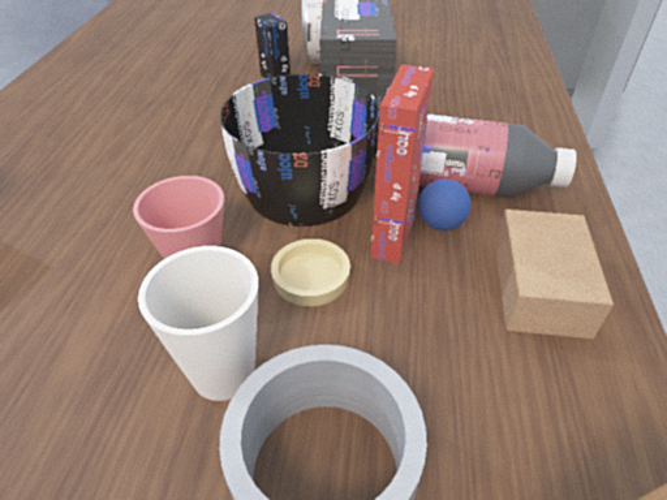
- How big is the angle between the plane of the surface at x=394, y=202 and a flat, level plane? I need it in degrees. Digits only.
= 90
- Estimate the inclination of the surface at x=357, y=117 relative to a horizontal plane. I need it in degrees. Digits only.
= 85
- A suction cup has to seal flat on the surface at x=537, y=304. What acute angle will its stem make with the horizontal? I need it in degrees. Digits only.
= 1
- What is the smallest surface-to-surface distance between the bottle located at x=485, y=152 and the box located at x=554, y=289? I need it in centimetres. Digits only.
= 4.0
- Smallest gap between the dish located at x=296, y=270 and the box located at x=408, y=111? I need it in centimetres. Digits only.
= 2.1
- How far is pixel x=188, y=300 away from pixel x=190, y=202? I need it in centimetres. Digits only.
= 10.9
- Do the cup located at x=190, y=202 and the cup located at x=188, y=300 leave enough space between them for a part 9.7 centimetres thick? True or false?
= false
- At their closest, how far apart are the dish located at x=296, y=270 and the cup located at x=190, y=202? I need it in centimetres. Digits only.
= 4.1
